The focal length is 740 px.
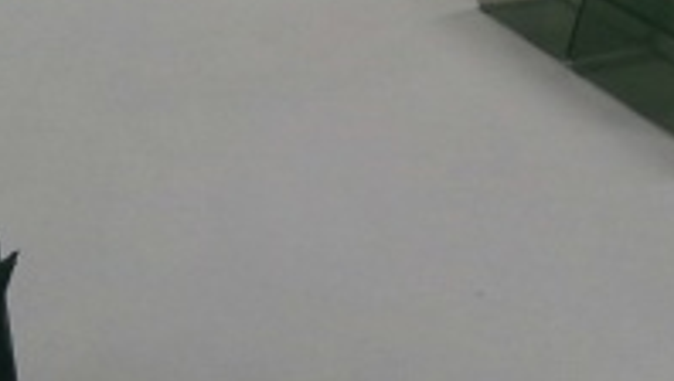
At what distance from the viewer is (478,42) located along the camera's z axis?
0.33 meters

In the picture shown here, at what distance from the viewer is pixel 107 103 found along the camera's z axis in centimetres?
26.3

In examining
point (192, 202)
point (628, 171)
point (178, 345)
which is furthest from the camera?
point (628, 171)

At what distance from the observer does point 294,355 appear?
6.96 inches

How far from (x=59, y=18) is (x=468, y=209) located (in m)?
0.20

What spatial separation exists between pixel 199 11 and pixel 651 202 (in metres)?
0.20

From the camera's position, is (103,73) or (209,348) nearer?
(209,348)

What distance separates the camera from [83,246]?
0.661 feet

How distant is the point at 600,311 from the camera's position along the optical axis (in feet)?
0.65

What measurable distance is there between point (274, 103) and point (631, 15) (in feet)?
0.43

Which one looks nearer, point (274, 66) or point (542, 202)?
point (542, 202)

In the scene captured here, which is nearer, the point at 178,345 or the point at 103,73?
the point at 178,345

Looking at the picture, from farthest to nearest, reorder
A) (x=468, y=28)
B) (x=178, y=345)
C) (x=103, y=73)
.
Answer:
1. (x=468, y=28)
2. (x=103, y=73)
3. (x=178, y=345)

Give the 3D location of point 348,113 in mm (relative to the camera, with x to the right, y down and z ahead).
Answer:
(4, -27, 270)

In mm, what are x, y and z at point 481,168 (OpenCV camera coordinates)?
(47, -7, 248)

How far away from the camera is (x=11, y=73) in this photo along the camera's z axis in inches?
10.85

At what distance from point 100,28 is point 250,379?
0.20 meters

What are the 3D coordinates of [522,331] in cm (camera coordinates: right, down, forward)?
(4.7, 3.6, 19.0)

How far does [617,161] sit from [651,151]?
1.6 cm

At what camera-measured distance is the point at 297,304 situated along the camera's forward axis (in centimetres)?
19.1

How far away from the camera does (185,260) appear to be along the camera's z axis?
0.20 m

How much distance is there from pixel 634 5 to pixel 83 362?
22.0 centimetres

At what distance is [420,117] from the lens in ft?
0.89
